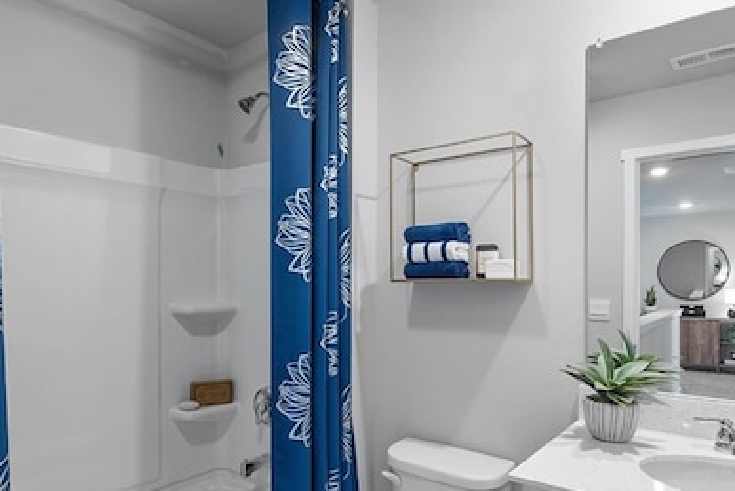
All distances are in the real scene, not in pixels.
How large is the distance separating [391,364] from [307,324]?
44 cm

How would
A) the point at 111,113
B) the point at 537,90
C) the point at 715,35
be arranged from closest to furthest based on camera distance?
the point at 715,35, the point at 537,90, the point at 111,113

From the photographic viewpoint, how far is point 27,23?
196 cm

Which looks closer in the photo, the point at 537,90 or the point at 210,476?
the point at 537,90

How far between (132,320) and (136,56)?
3.86ft

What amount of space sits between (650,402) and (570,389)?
0.22 metres

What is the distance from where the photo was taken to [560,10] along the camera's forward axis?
1.69 m

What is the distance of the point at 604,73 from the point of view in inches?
62.5

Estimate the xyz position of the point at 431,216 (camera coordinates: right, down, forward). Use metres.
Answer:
(0.25, -0.11, 1.93)

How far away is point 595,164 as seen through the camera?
160 cm

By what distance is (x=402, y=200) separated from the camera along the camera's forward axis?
2.01 meters

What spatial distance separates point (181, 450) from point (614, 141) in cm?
215

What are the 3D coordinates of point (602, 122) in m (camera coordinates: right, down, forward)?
(0.73, -0.38, 1.59)

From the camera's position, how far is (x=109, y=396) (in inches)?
79.5

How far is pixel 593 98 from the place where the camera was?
5.27ft

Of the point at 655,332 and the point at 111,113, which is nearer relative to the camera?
the point at 655,332

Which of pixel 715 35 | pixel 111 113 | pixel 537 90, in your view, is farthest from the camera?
pixel 111 113

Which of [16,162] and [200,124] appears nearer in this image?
[16,162]

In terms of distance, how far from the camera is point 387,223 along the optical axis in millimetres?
2049

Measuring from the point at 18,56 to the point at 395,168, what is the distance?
58.2 inches

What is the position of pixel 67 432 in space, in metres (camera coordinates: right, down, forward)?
(-1.16, 0.73, 1.88)

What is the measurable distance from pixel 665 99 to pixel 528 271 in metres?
0.64

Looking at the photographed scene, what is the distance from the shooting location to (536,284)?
5.47 ft
